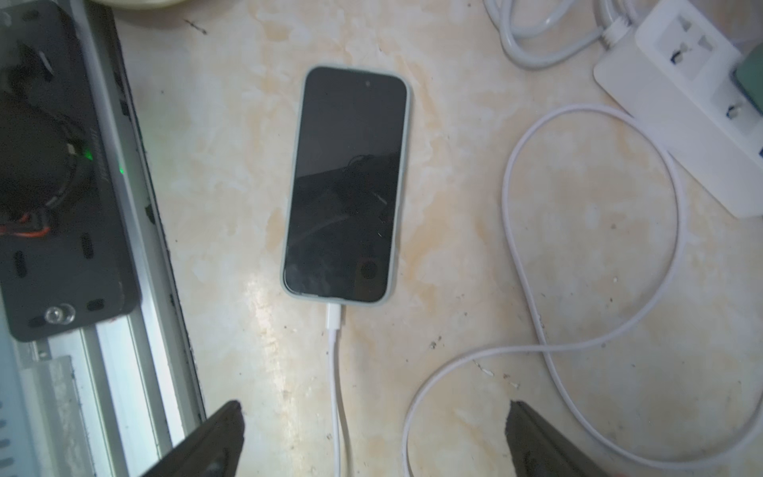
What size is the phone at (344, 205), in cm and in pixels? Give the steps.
Actual span ≈ 15.0 cm
Edges: (334, 301), (359, 69)
Span in the image = sqrt((359 - 334)^2 + (301 - 69)^2) = 233 px
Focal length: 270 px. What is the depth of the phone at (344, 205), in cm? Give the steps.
Distance = focal length * actual span / span in the image = 270 * 15.0 / 233 = 17.4 cm
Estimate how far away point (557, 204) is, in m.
0.20
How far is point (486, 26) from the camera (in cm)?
19.9
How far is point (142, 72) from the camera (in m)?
0.18
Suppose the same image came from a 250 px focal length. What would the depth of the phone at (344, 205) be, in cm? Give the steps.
Distance = focal length * actual span / span in the image = 250 * 15.0 / 233 = 16.1 cm
